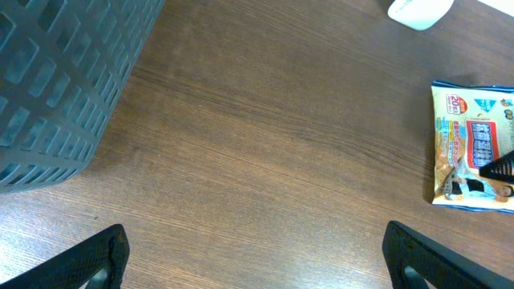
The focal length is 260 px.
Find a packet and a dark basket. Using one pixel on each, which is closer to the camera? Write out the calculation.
Packet: pixel (474, 108), depth ≈ 44.0 cm
Dark basket: pixel (72, 40), depth ≈ 18.6 cm
Comparison: 18.6 < 44.0
Answer: dark basket
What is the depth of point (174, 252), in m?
0.34
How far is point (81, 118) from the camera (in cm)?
24.1
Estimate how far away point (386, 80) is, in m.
0.46
